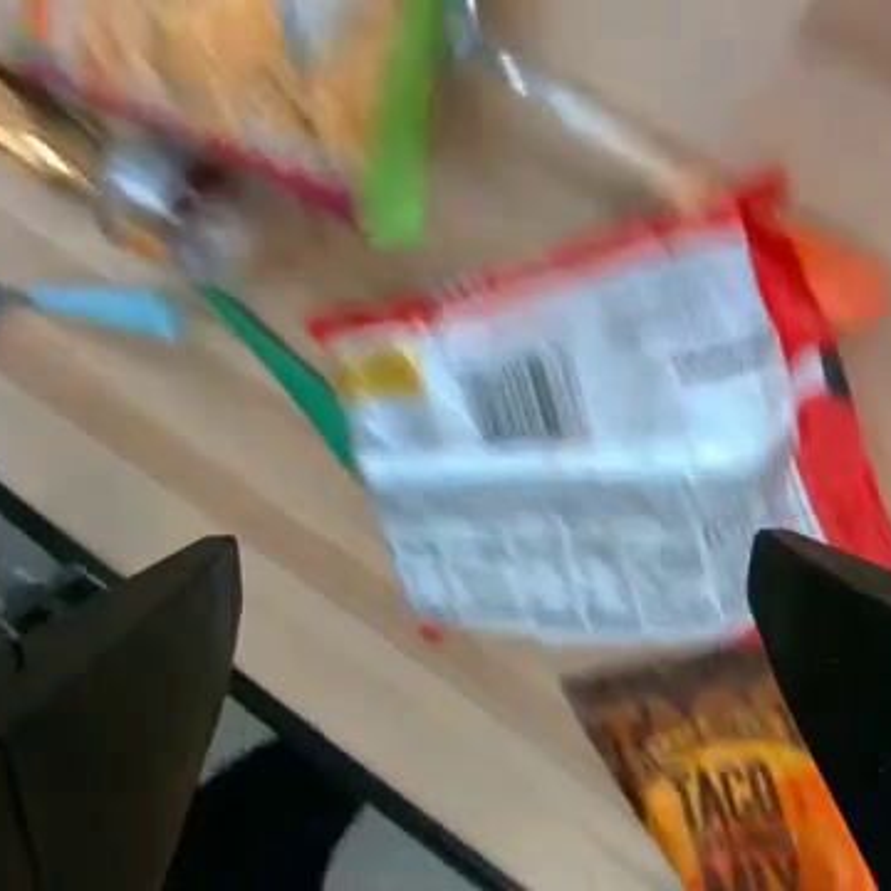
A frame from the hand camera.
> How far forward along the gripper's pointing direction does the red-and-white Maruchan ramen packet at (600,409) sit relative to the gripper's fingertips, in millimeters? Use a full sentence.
The remaining forward travel before the fingers are even with the red-and-white Maruchan ramen packet at (600,409) is 83 mm.
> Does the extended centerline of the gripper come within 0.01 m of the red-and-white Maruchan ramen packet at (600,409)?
nope
